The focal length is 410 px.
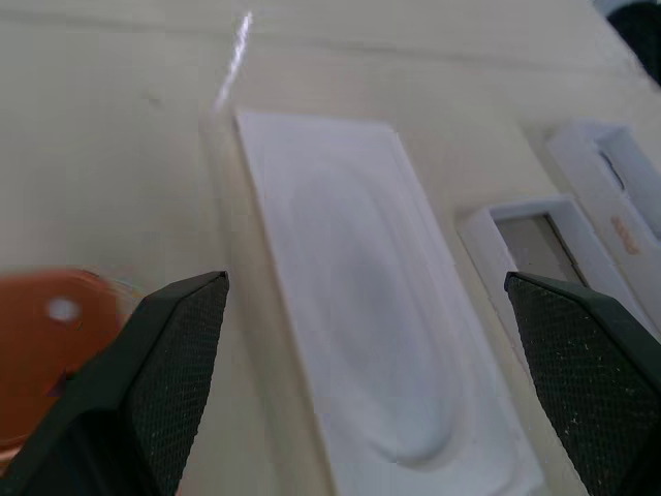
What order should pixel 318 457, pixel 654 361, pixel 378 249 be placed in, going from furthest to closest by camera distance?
pixel 378 249, pixel 318 457, pixel 654 361

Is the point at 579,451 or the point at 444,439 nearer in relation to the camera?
the point at 579,451

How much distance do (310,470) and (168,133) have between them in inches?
5.58

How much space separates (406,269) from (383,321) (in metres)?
0.031

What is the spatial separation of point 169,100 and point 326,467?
0.161 meters

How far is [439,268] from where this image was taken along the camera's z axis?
0.647ft

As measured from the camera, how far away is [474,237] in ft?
0.711

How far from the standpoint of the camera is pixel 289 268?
163 millimetres

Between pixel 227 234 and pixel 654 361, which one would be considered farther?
pixel 227 234

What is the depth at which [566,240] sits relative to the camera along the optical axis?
0.261 metres

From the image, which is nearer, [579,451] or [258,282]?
[579,451]

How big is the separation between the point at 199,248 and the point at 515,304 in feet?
0.361

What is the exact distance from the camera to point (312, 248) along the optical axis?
172 mm

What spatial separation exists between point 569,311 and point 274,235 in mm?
116

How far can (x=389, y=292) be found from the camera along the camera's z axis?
0.179 meters

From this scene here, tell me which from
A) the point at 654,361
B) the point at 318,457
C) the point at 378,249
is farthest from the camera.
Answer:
the point at 378,249

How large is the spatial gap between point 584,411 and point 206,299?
7.5 cm

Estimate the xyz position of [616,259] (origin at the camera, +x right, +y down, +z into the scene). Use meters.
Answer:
(0.195, 0.007, 0.275)

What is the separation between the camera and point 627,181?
0.322 m

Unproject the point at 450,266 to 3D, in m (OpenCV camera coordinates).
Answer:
(0.060, 0.008, 0.202)

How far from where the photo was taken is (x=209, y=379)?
0.301 feet

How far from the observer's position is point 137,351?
6.2 centimetres

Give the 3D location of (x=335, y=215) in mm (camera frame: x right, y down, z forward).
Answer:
(2, -16, 186)
